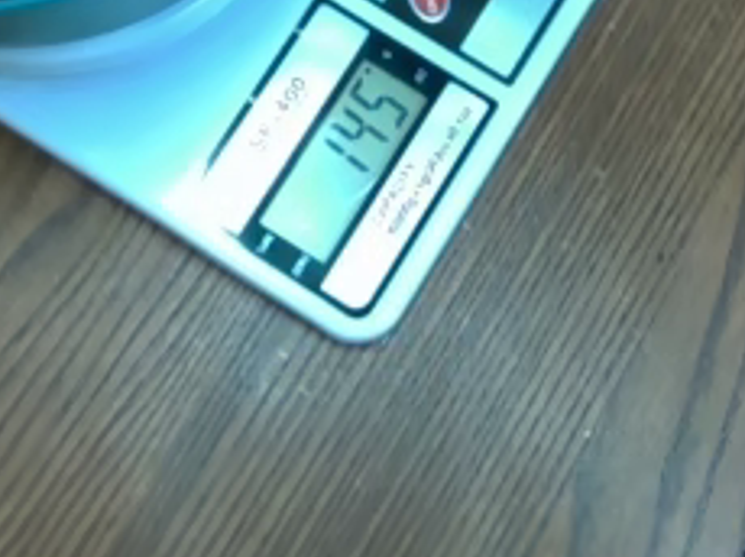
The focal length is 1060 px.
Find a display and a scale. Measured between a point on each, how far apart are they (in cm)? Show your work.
Display: at (341, 163), depth ≈ 27.4 cm
Scale: at (289, 114), depth ≈ 27.7 cm
Offset across the image ≈ 1.8 cm
Depth offset = 27.7 − 27.4 = 0.3 cm
Distance = √(offset across the image² + depth offset²) = √(1.8² + 0.3²) = 1.8 cm
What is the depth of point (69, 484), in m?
0.275
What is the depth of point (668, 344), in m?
0.271
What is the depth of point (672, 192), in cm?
28.1
